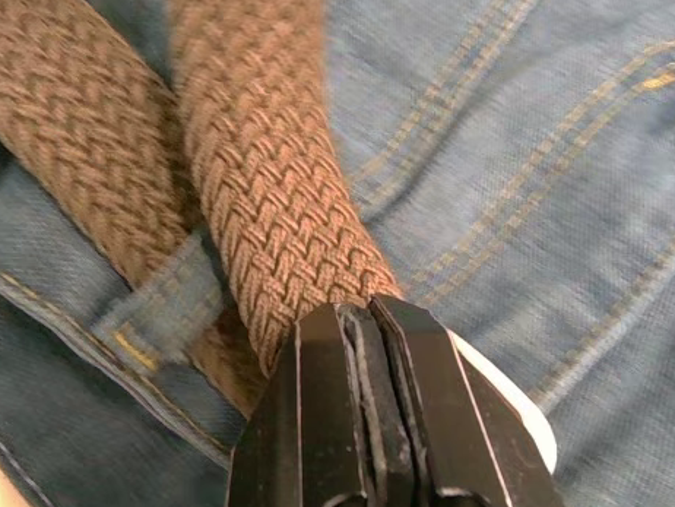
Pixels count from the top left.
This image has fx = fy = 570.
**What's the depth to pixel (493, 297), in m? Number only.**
0.136

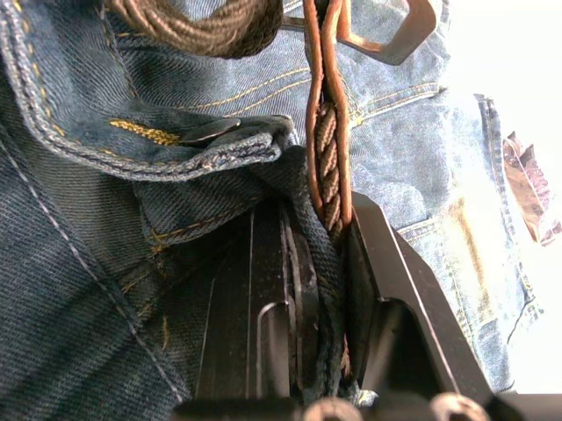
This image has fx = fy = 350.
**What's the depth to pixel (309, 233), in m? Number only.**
0.071

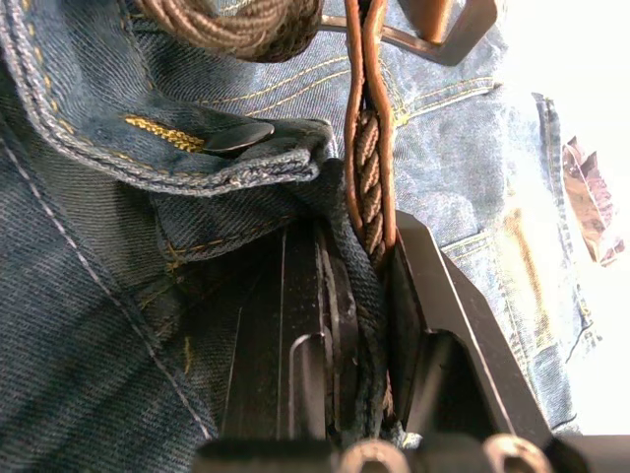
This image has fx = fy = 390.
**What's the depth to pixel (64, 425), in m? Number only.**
0.074

